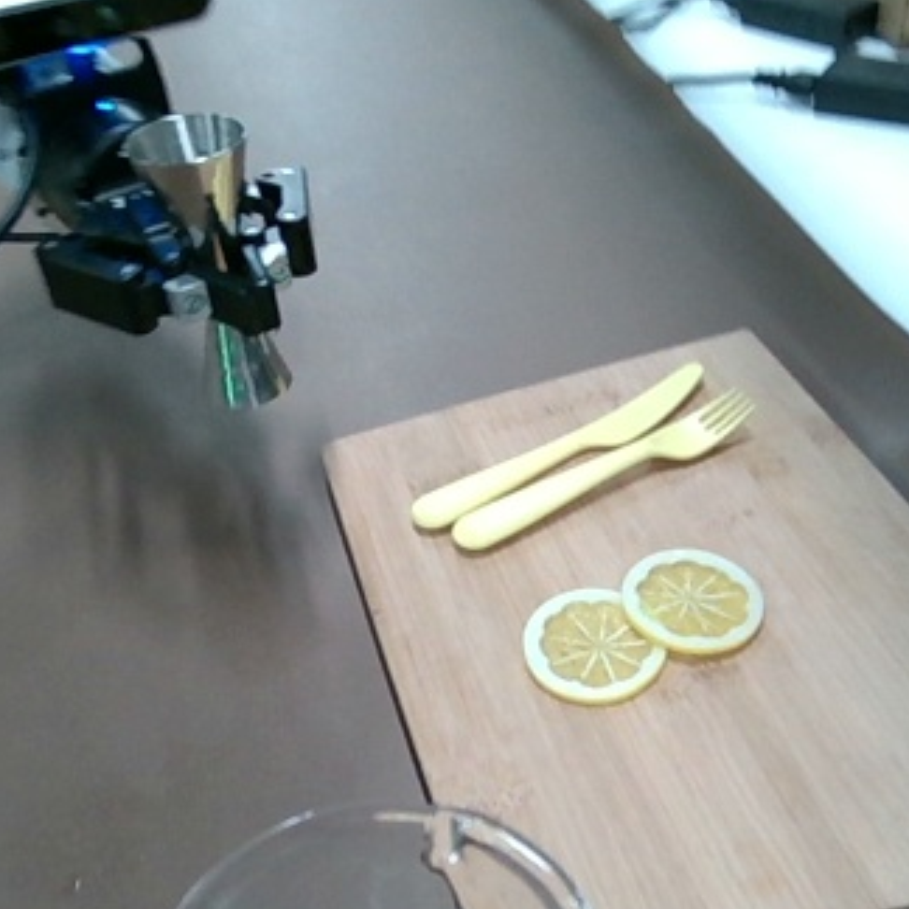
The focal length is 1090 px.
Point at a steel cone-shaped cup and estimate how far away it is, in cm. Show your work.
Pixel: (186, 152)
Opposite edges: (163, 118), (237, 206)
Span in the image = sqrt((237 - 163)^2 + (206 - 118)^2) = 115 px
Actual span: about 4.6 cm
Distance from the camera = focal length * actual span / span in the image = 1090 * 4.6 / 115 = 43.6 cm
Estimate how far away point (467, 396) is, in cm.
59.2
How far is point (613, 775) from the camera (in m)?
0.397
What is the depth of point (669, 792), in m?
0.390
